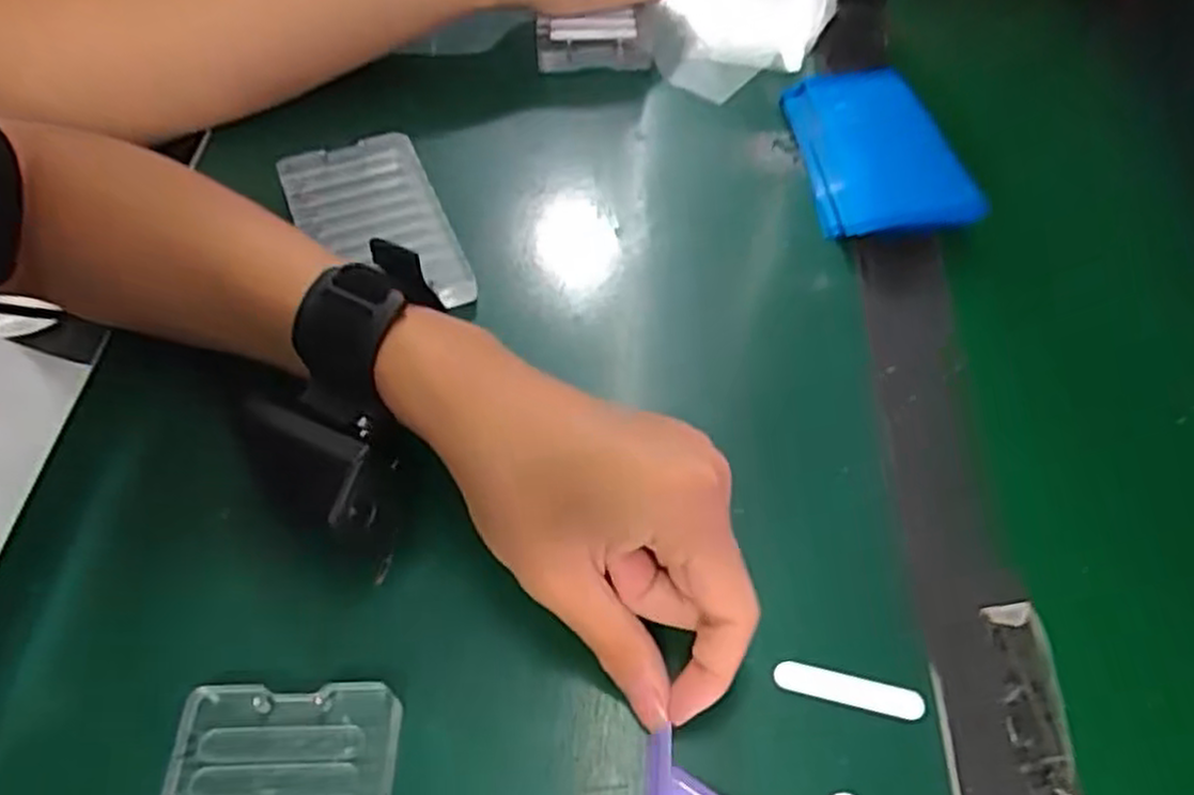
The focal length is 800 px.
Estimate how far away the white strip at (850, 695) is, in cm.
28.1
